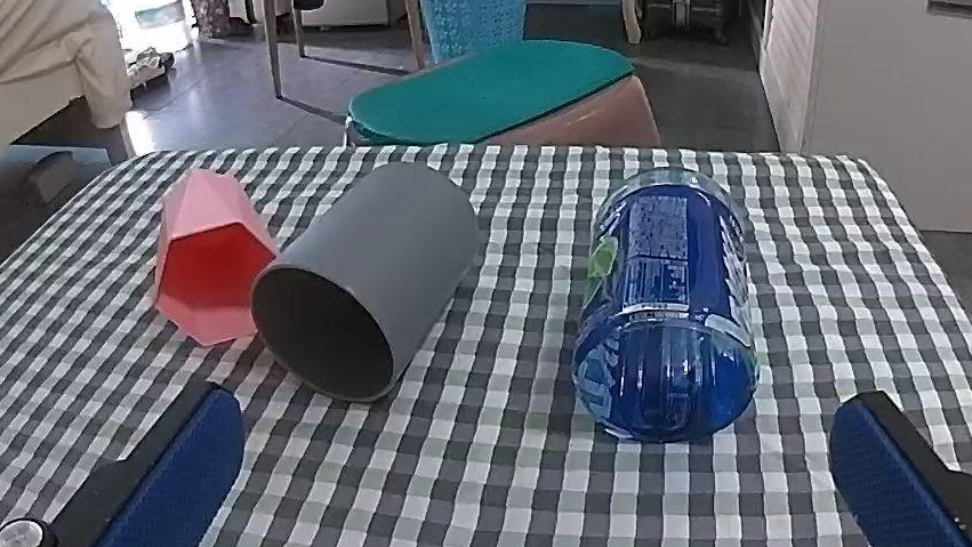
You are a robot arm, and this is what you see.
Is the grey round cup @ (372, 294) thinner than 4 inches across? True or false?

true

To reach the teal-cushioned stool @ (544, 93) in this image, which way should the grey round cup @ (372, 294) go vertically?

up

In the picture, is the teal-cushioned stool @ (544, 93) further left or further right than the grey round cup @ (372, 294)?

right

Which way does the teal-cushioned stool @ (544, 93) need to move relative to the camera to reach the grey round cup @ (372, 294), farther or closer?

closer

